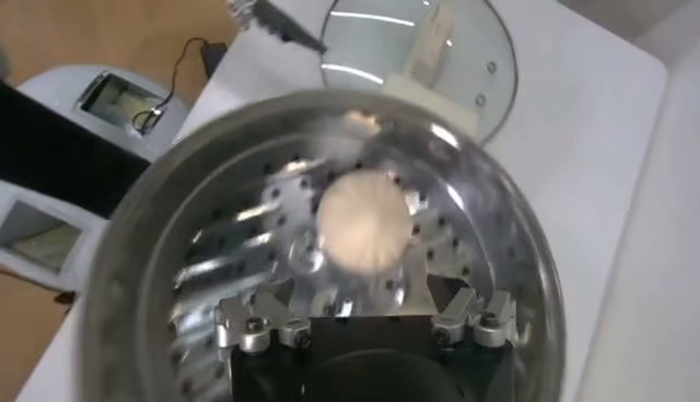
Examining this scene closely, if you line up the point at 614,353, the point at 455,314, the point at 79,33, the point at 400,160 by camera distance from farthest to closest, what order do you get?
1. the point at 79,33
2. the point at 614,353
3. the point at 400,160
4. the point at 455,314

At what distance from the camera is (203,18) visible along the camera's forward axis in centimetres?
131.4

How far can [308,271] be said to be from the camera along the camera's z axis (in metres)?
0.290

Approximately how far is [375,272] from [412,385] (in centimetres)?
17.3

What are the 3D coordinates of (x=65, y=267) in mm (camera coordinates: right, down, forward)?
(-699, 145, 867)

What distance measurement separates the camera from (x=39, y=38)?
1.226m

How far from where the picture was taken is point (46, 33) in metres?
1.233

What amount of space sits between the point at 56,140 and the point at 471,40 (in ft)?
2.613

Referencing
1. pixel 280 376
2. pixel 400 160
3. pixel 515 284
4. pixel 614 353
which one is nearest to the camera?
pixel 280 376

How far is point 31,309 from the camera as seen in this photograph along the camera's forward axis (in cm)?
105.1

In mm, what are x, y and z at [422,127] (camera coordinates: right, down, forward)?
(50, -57, 257)

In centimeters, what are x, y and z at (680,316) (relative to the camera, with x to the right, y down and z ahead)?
(37.2, 12.3, 40.5)

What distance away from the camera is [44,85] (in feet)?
3.048

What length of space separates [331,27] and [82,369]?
459 mm

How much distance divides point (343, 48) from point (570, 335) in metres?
0.483

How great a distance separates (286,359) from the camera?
5.40 inches

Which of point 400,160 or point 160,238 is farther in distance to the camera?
point 400,160

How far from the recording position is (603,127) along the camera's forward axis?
52.9 centimetres

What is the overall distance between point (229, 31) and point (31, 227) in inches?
35.06

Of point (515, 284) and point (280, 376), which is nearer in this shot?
point (280, 376)

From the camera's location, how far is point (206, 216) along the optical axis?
0.280 meters

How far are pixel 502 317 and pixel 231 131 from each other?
0.189m
